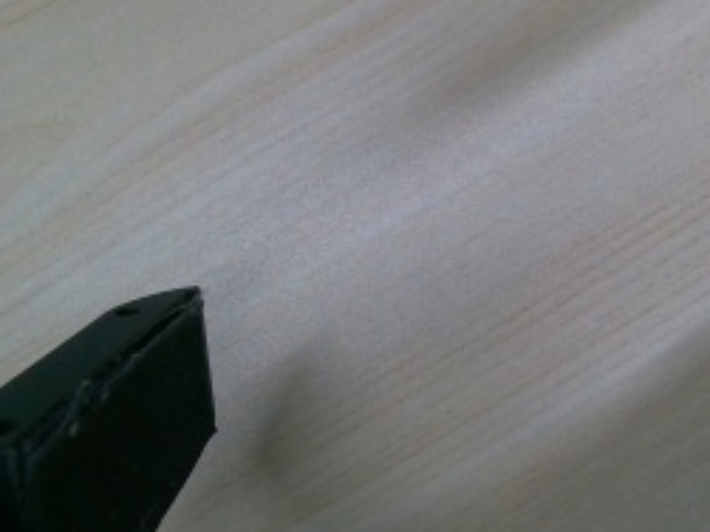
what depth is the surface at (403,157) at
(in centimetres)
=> 12.2 centimetres
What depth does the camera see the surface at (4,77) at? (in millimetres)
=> 144 millimetres
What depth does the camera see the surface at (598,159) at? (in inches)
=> 4.5 inches
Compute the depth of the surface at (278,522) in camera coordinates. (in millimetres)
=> 112 millimetres
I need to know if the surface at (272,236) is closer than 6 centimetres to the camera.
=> nope
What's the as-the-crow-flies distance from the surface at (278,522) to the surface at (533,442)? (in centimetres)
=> 4.7 centimetres
